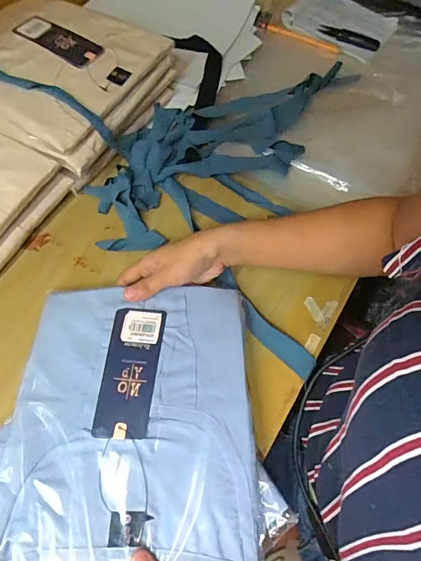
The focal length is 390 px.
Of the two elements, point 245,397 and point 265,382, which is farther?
point 265,382

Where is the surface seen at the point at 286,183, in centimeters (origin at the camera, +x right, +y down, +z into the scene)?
(9.9, -12.3, 49.9)

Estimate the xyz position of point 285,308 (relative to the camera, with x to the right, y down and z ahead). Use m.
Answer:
(0.086, 0.033, 0.442)

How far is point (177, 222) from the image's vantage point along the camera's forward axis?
1.617 feet

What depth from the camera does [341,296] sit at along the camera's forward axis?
17.24 inches

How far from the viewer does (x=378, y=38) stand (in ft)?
2.007

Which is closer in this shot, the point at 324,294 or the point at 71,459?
the point at 71,459

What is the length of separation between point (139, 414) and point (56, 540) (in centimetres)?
10.6

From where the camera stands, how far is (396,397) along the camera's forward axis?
8.23 inches

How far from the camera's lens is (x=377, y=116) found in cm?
53.9

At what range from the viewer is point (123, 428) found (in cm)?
33.6

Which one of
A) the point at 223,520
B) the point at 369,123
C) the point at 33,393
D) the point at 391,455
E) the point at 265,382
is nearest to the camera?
the point at 391,455

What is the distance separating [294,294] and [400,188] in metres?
0.203

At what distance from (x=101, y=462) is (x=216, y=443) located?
0.095 m

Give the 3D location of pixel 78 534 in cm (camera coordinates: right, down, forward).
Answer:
(-9.9, 19.4, 30.4)

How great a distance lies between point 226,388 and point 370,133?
39.3 cm

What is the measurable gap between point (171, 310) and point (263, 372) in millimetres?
117

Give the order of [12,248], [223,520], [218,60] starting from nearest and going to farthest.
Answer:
[223,520]
[12,248]
[218,60]

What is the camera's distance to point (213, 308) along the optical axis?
1.311 feet

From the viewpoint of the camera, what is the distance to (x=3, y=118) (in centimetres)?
48.4

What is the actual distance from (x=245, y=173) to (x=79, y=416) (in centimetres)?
34.5

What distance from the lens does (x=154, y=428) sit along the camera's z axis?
1.103 ft

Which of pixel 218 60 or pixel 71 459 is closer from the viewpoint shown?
pixel 71 459
